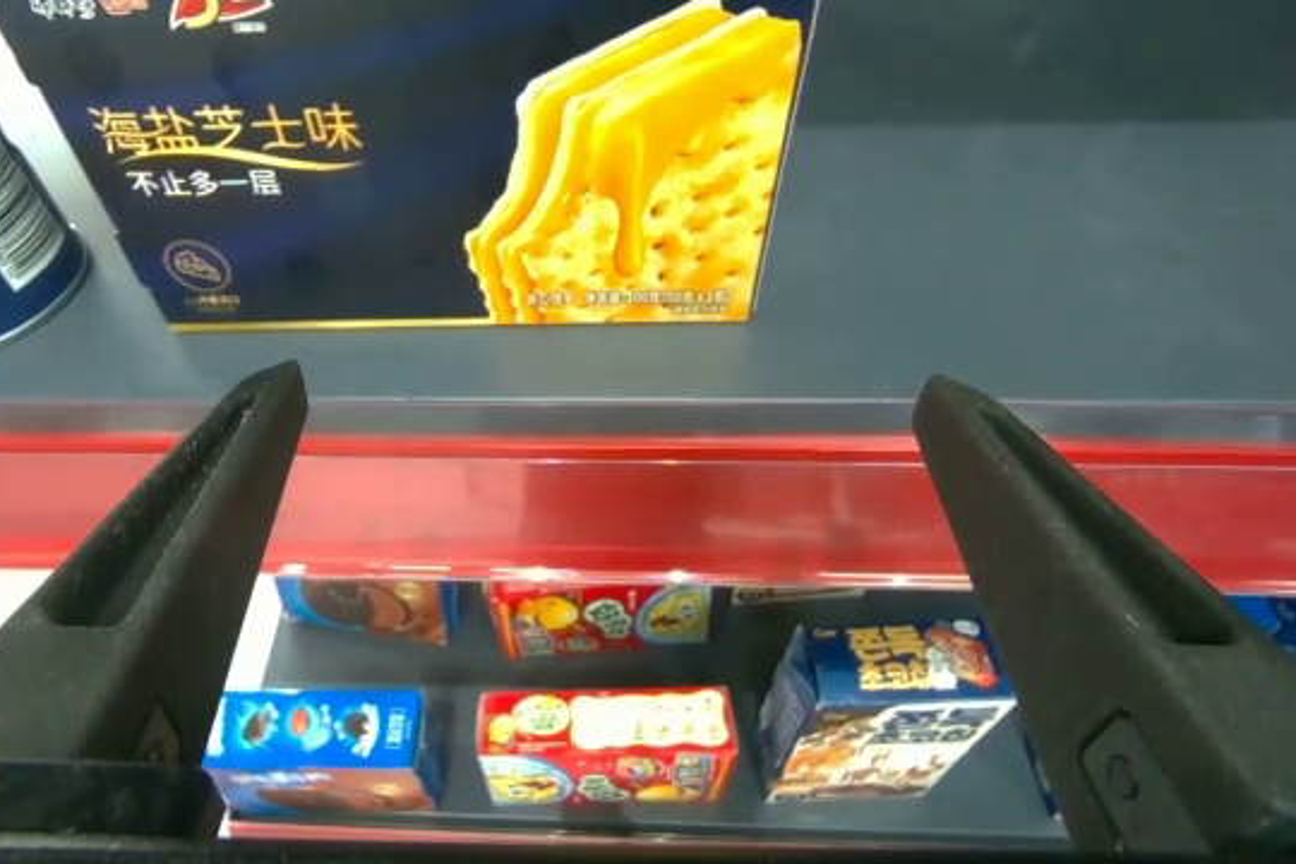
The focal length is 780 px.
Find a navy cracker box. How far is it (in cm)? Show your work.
Location: (380, 164)
Edge pixels: (82, 164), (781, 164)
Span in the image = 781 − 82 = 699 px
Real span ≈ 16.6 cm
Distance from the camera = focal length × real span ÷ span in the image = 780 × 16.6 ÷ 699 = 18.5 cm
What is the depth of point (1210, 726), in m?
0.07
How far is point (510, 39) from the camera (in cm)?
15.3
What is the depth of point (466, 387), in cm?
20.3
